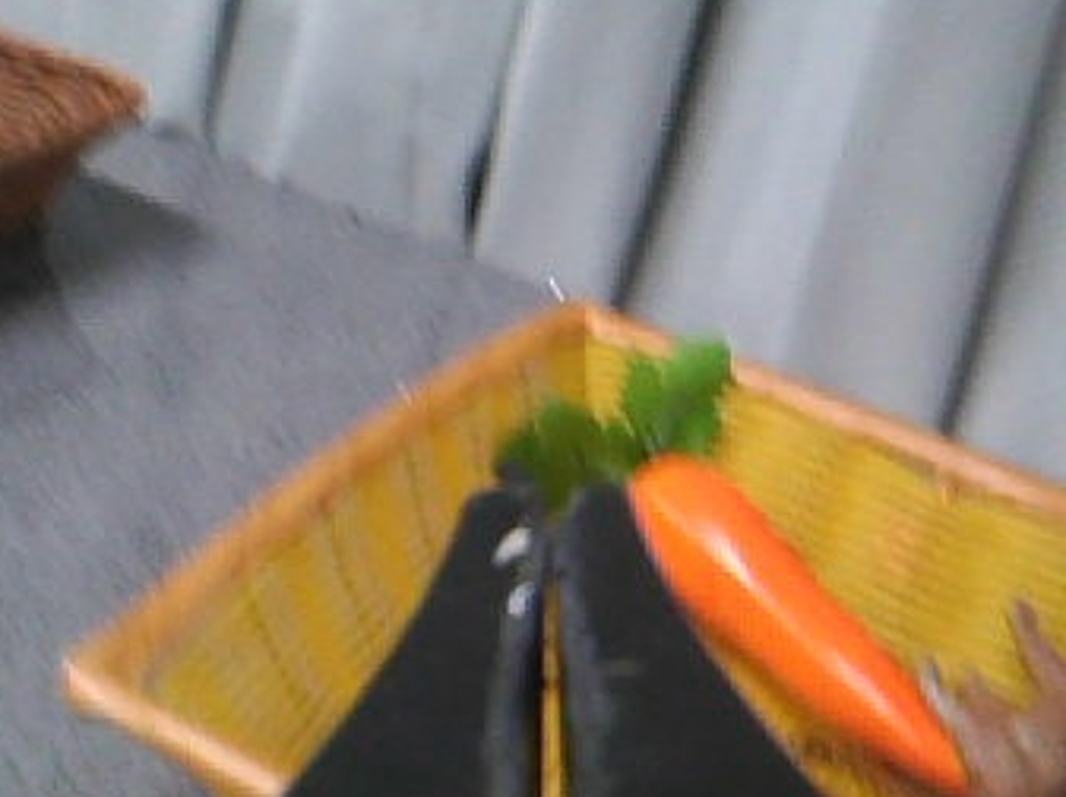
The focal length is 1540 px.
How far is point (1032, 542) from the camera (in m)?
0.518
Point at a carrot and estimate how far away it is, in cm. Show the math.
Location: (729, 564)
Endpoints: (640, 471), (934, 789)
Span in the image = √((934 − 640)² + (789 − 471)²) = 433 px
True span ≈ 13.6 cm
Depth = focal length × true span / span in the image = 1540 × 13.6 / 433 = 48.4 cm
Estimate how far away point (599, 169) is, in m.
0.735
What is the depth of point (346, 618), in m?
0.437
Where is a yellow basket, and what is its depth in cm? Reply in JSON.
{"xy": [251, 649], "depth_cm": 39.8}
